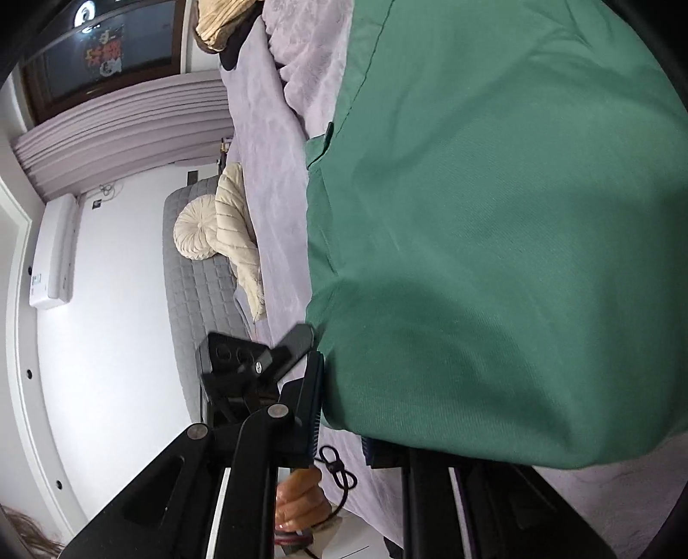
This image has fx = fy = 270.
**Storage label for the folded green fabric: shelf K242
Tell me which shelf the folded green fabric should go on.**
It should go on shelf K242.

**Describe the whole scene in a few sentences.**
The view is turned sideways and shows a room with pale walls, a wall-mounted white unit, a curtain and a dark window. A large piece of green fabric lies over a pale lilac cover in front of black gripper jaws. A second black device and a person's hand are visible near the bottom.

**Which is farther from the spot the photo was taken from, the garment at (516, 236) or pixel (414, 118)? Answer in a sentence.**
Out of the garment at (516, 236) and pixel (414, 118), the one further from the camera is pixel (414, 118).

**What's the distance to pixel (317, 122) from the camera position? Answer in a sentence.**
Relative to the camera, pixel (317, 122) sits at a depth of 285 mm.

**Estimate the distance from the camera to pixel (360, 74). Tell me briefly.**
The z-distance from the camera to pixel (360, 74) is 160 mm.

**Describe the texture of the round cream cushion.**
It has pleats that radiate out from its centre.

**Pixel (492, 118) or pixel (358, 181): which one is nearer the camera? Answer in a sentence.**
The nearer to the camera, of pixel (492, 118) and pixel (358, 181), is pixel (492, 118).

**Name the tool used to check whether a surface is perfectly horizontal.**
A spirit level

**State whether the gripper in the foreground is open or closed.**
The gripper is open, with a gap between its jaws.

